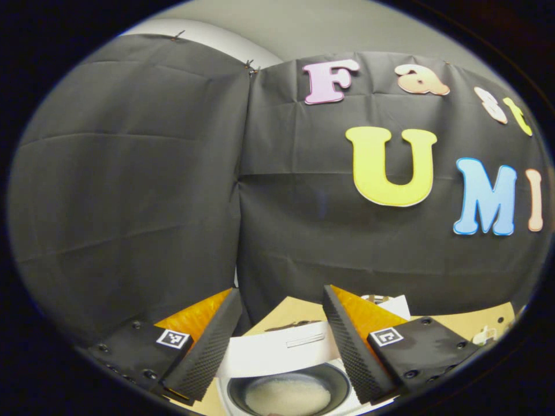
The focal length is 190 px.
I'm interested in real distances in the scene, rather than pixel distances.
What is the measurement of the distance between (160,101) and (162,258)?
0.72 m

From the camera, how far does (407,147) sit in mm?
500

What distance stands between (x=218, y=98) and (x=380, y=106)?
2.503 feet

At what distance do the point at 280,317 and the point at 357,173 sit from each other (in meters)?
0.68

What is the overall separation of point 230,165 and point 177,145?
31.9 cm

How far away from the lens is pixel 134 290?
49.1 centimetres

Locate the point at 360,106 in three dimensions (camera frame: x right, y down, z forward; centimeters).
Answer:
(33.5, -46.8, 58.8)

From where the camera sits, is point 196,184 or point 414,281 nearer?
point 414,281

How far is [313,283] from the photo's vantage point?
0.72 m

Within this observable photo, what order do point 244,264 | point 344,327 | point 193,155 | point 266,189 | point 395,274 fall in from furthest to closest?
point 244,264
point 266,189
point 193,155
point 395,274
point 344,327

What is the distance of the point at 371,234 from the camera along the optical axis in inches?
23.26

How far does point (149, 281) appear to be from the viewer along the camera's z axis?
0.55 meters

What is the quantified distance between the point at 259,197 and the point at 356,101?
66.3 centimetres

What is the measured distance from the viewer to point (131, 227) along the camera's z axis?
505 millimetres

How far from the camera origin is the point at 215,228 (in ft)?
2.76

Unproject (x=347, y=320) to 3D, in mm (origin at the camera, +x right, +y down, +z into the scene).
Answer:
(42, 78, 86)

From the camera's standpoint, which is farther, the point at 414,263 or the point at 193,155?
the point at 193,155

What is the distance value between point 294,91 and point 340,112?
12.07 inches

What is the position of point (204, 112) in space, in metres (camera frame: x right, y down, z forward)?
(-0.341, -0.506, 0.711)

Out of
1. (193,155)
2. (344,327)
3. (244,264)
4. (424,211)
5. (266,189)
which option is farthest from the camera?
(244,264)

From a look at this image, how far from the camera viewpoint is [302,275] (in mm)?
747

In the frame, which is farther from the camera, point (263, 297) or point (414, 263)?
point (263, 297)

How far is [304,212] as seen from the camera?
0.73 metres
